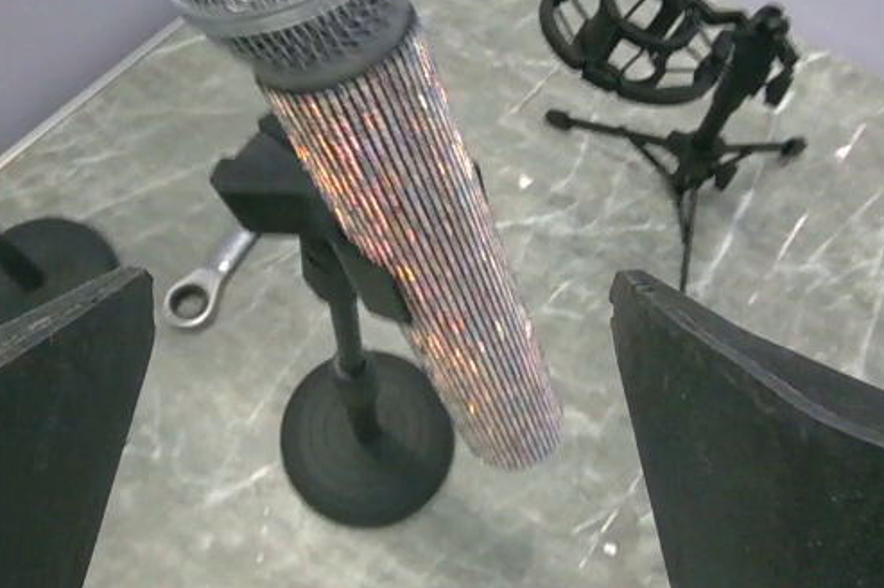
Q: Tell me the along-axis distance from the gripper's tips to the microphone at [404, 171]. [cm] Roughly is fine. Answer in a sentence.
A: The along-axis distance from the fingertips to the microphone at [404, 171] works out to 4 centimeters.
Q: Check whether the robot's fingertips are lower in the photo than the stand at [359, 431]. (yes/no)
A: No.
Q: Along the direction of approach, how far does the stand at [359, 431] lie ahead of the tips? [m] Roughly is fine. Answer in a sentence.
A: The forward distance from the fingertips along the gripper's axis to the stand at [359, 431] is 0.10 meters.
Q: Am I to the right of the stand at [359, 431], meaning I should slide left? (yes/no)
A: Yes
